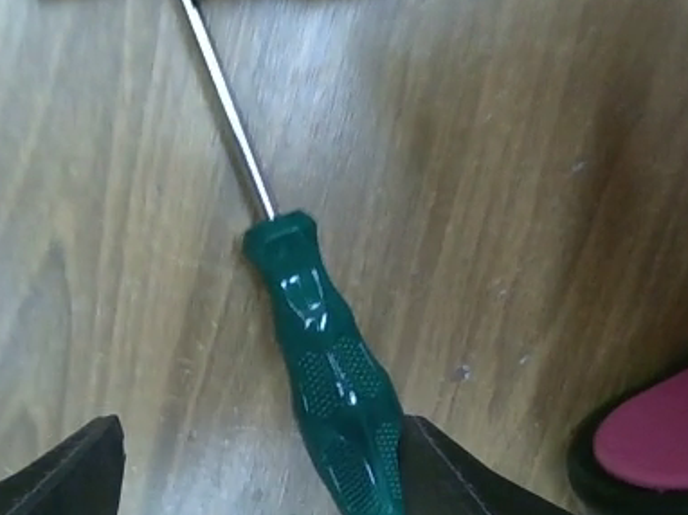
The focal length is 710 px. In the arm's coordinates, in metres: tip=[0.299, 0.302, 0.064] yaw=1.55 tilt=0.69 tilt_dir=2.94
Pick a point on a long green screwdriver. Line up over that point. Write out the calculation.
Long green screwdriver: pixel (348, 413)
Going straight down, the gripper lands at: (239, 379)
Error right in the image ~ 0.025 m
Error up in the image ~ -0.004 m
Image right, in the arm's axes = (cos(yaw), sin(yaw)) = (cos(1.55), sin(1.55)) = (0.021, 1.000)
Image up, in the arm's axes = (-sin(yaw), cos(yaw)) = (-1.000, 0.021)
Move = error right * image right + error up * image up = 0.025 * (0.021, 1.000) + (-0.004) * (-1.000, 0.021) = (0.005, 0.025) m
New position = tip + move = (0.299, 0.302) + (0.005, 0.025) = (0.304, 0.327) m
Distance to move = sqrt(0.005**2 + 0.025**2) = 0.025 m
Lined up before moving (within 0.02 m)? 0.025 >= 0.02, so no
